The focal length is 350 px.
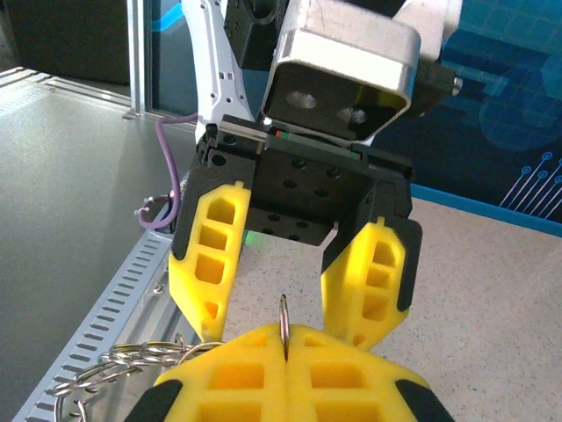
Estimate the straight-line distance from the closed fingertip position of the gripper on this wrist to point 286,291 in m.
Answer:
0.345

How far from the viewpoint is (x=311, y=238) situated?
0.196 m

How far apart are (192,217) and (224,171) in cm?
2.3

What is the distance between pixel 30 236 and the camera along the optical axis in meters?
0.408

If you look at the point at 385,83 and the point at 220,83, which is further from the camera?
the point at 220,83

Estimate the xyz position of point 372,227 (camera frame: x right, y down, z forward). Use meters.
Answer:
(0.038, 0.005, 0.146)

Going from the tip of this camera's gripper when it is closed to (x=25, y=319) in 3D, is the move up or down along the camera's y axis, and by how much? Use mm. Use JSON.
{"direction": "down", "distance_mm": 68}

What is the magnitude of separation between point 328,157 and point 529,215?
0.813m

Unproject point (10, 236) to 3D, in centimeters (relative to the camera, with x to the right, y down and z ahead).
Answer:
(-32.2, 2.5, 40.3)

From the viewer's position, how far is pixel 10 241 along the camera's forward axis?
1.305 feet

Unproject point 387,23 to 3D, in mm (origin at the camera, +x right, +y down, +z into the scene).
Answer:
(30, -54, 96)

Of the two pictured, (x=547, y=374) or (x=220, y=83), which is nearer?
(x=220, y=83)

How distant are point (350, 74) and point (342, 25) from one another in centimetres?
1.4

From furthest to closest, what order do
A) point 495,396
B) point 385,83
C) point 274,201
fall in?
point 495,396 > point 274,201 > point 385,83

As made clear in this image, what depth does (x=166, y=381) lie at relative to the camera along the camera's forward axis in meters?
0.063

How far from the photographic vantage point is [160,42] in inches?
25.90

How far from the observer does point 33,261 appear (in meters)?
0.384

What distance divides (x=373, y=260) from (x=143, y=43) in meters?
0.660

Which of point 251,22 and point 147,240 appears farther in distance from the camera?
point 147,240

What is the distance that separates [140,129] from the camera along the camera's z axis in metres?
0.662

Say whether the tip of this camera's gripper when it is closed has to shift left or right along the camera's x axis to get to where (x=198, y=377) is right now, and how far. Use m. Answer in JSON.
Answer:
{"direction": "left", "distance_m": 0.017}

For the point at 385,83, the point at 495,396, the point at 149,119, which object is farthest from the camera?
the point at 149,119

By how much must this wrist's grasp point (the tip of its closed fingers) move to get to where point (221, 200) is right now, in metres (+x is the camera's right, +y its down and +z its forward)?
(-0.026, -0.040, 0.044)

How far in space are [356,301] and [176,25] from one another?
67.0 cm

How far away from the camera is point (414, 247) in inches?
5.80

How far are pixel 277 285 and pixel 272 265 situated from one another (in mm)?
35

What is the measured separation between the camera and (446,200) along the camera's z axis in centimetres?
73.0
